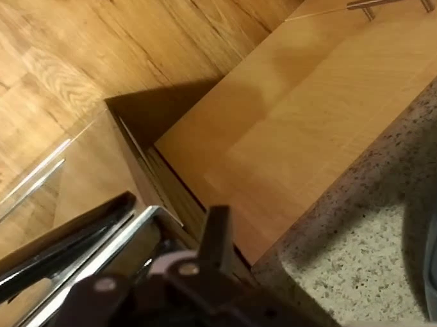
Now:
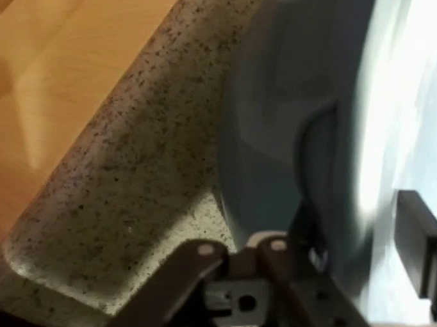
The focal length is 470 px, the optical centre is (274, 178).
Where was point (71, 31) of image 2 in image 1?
[321, 75]
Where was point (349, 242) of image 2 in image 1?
moved
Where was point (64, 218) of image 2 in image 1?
[322, 238]
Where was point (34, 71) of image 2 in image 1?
[286, 105]
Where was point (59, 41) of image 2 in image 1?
[310, 82]
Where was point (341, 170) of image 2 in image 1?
moved
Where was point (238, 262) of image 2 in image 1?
on the gripper
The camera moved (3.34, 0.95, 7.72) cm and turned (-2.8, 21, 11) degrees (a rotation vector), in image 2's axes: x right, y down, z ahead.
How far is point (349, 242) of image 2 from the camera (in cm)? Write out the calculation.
Same point in image 1: it moved, so can't triangulate
Depth ≈ 14.3 cm
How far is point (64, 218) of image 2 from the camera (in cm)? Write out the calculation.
Same point in image 1: (322, 238)
Lens distortion: small
Corrected for the turn = (322, 238) rotated by (2.8, -21, -11) degrees = (157, 222)
Parallax in x = 157 − 64 = 93 px
Pixels from centre = 157 − 274 = -117 px
Depth = (focal length × move right − pixels from centre × move ahead) ÷ parallax = (470 × 3.34 − (-117) × 7.72) ÷ 93 = (1569.8 − (-903.24)) ÷ 93 = 2473.04 ÷ 93 = 26.6 cm
